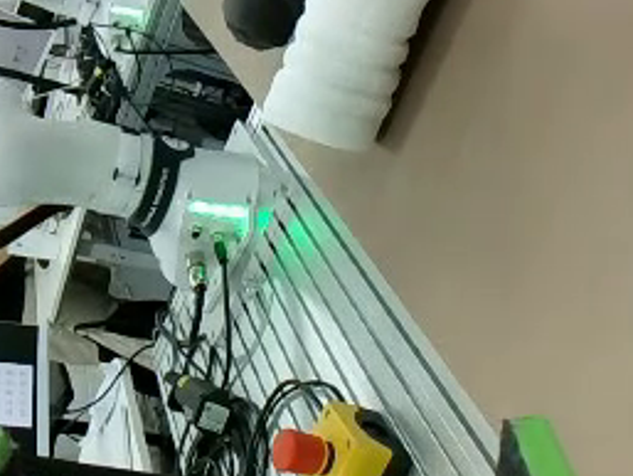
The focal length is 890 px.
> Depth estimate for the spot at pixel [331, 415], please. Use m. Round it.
0.75m
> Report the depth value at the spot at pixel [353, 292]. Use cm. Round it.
88cm
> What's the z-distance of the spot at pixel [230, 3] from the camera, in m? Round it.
0.74m
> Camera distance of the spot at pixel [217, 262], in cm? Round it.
116cm
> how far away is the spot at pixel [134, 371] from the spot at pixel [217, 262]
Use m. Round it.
0.38m
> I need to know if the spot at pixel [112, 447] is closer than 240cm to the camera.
Yes
